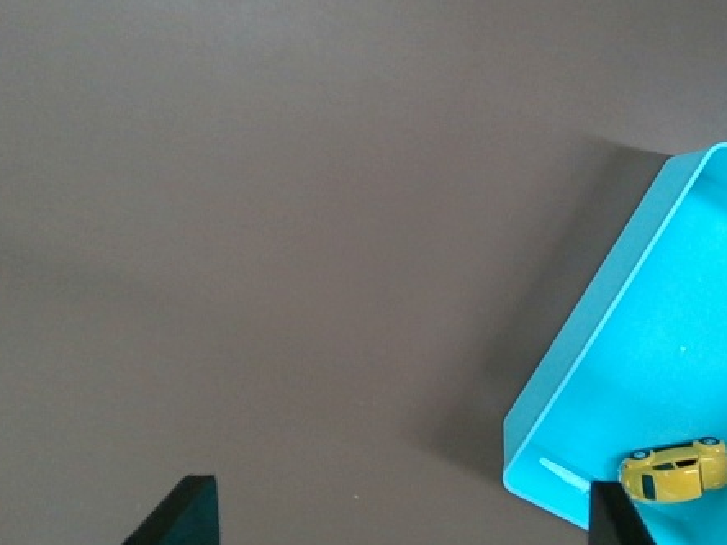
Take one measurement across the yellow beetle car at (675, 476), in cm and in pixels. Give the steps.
Physical size ≈ 5.2 cm
Edges: (670, 447), (681, 503)
Size in the image = √((681 − 670)² + (503 − 447)²) = 57 px
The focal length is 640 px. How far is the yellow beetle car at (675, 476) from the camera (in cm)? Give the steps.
Distance = focal length × physical size / size in the image = 640 × 5.2 / 57 = 58.4 cm
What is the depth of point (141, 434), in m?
0.596
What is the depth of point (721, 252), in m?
0.586
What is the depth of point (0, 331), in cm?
57.4
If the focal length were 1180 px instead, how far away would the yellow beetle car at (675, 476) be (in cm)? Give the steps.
Distance = focal length × physical size / size in the image = 1180 × 5.2 / 57 = 107.6 cm
